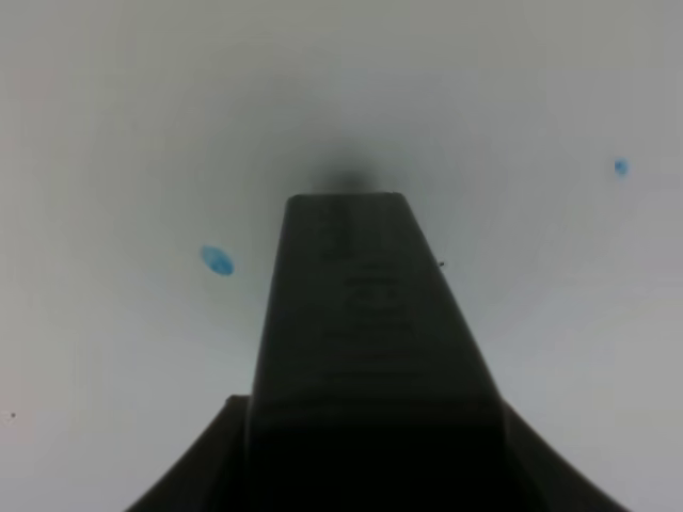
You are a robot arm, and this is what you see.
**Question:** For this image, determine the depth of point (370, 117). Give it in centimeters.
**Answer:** 17.3 centimeters

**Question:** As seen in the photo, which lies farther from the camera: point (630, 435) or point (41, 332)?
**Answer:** point (630, 435)

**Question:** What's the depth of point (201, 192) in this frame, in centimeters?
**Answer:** 17.6 centimeters

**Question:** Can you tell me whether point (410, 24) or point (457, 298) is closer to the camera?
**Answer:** point (410, 24)

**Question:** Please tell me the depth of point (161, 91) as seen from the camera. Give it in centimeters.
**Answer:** 16.5 centimeters

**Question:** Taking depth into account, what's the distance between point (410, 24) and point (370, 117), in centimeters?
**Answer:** 2.5 centimeters

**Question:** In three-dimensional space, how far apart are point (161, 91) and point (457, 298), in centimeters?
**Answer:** 10.2 centimeters

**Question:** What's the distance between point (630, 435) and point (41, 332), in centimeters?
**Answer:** 19.1 centimeters

